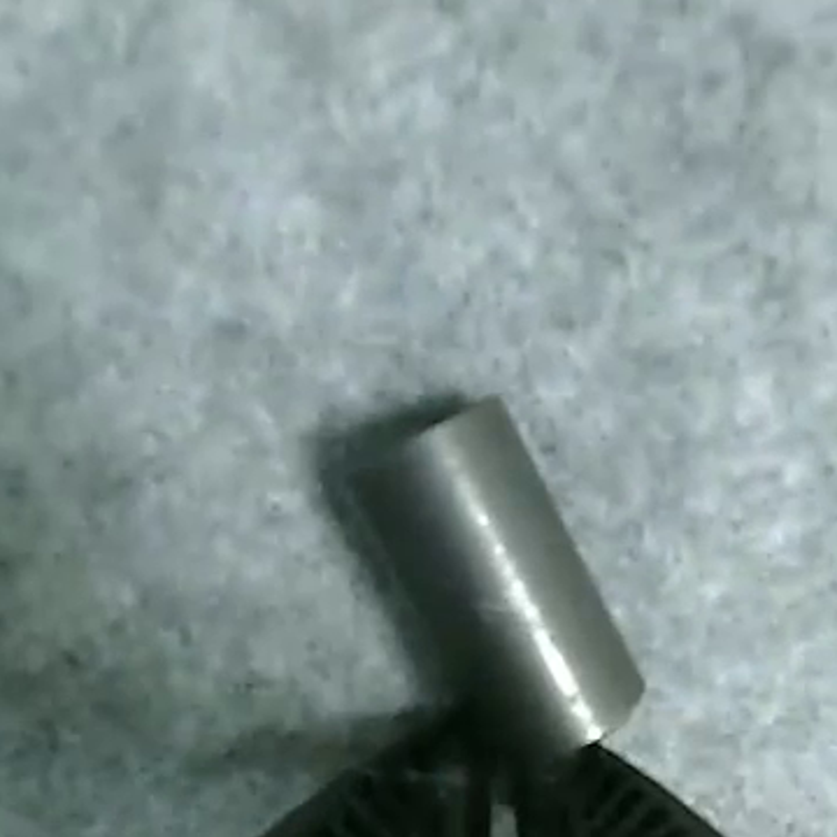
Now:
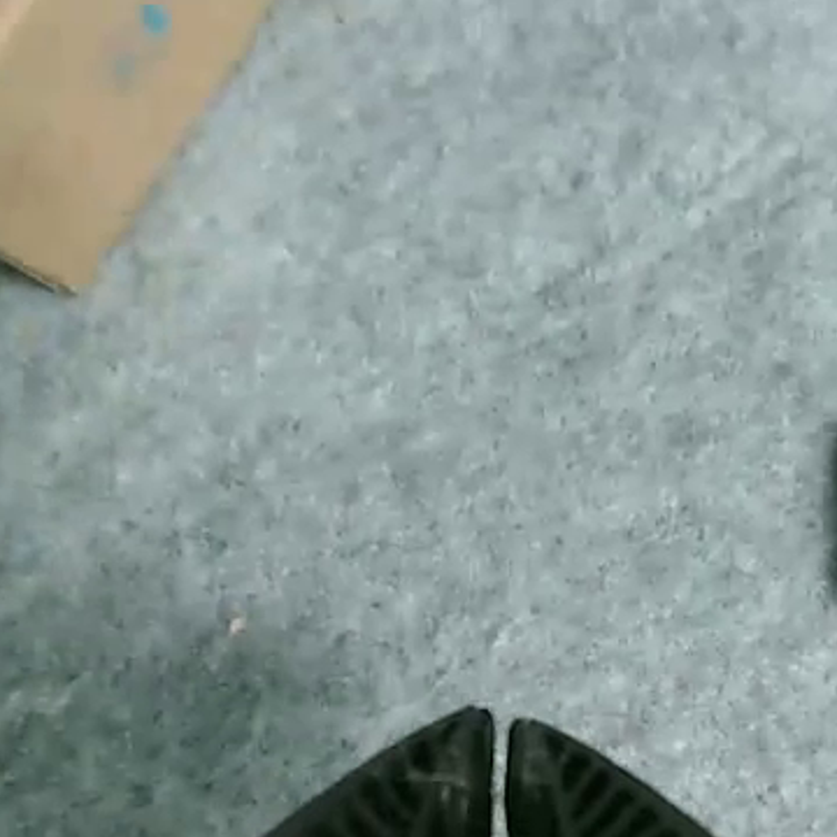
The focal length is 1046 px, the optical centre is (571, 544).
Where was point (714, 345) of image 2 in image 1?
[103, 315]
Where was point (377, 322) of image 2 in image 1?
out of view
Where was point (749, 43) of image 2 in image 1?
out of view
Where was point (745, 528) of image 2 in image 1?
[253, 610]
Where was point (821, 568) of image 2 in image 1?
[392, 645]
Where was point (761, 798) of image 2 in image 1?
out of view
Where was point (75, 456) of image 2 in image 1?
out of view
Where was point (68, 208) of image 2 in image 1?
out of view
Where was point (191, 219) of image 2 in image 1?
out of view
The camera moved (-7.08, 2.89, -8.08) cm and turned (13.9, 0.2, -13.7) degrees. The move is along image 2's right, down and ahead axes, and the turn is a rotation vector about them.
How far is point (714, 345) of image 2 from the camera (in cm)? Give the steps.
In image 1: (103, 315)
Lens distortion: small
With the camera's turn undone = (103, 315) rotated by (-13.9, -0.2, 13.7) degrees = (151, 469)
Shift in x = 151 - 714 = -563 px
Pixels from centre = 151 - 571 = -420 px
Depth = (focal length * move right - pixels from centre * move ahead) / shift = (1046 * (-7.08) - (-420) * (-8.08)) / (-563) = (-7405.68 - 3393.6) / (-563) = -10799.28 / (-563) = 19.2 cm
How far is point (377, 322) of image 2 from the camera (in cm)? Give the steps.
In image 1: out of view, so can't triangulate
Depth: about 19.6 cm
